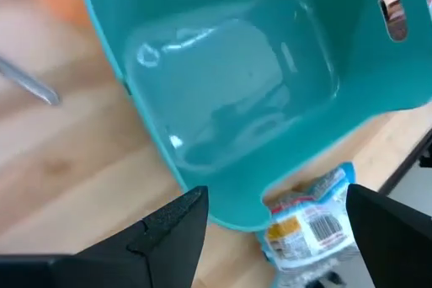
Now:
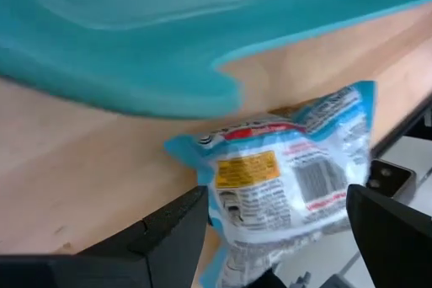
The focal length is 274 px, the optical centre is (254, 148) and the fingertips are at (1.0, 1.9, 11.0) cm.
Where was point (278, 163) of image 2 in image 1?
[298, 222]
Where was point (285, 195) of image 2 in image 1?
[305, 239]
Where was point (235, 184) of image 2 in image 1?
[276, 236]
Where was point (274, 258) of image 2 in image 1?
[307, 277]
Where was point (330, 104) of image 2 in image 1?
[326, 181]
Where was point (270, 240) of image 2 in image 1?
[301, 265]
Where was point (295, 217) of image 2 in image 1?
[313, 251]
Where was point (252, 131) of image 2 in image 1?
[282, 207]
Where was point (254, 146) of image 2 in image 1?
[284, 214]
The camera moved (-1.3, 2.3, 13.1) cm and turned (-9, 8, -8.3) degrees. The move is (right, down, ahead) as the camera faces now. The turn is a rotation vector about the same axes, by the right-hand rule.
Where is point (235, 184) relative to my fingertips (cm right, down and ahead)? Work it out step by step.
Same point in image 1: (276, 236)
Lens distortion: small
Corrected for the turn = (276, 236) rotated by (9, -8, 8.3) degrees = (228, 190)
Shift in x = 228 - 235 = -7 px, too small to triangulate
Estimated depth ≈ 13.3 cm
Right of the camera = (x - centre x) * depth / focal length = (235 - 254) * 13.3 / 274 = -0.9 cm
Down from the camera = (y - centre y) * depth / focal length = (184 - 148) * 13.3 / 274 = 1.7 cm
From the fingertips = (right, down, depth) - fingertips = (-0.9, 1.7, 13.3) - (1.0, 1.9, 11.0) = (-1.9, -0.2, 2.3) cm
Is that point where the fingertips would close? no
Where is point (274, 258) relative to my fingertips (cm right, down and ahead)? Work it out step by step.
Same point in image 1: (307, 277)
Lens distortion: small
Corrected for the turn = (307, 277) rotated by (9, -8, 8.3) degrees = (251, 230)
Shift in y = 230 - 258 = -28 px
Pixels from centre = 230 - 148 = 82 px
Depth = (focal length * move down - pixels from centre * move ahead) / shift = (274 * 2.3 - 82 * 13.1) / (-28) = (630.2 - 1074.2) / (-28) = -444 / (-28) = 15.9 cm
Right of the camera = (x - centre x) * depth / focal length = (274 - 254) * 15.9 / 274 = 1.2 cm
Down from the camera = (y - centre y) * depth / focal length = (258 - 148) * 15.9 / 274 = 6.4 cm
From the fingertips = (right, down, depth) - fingertips = (1.2, 6.4, 15.9) - (1.0, 1.9, 11.0) = (0.2, 4.5, 4.9) cm
Is that point where the fingertips would close? no
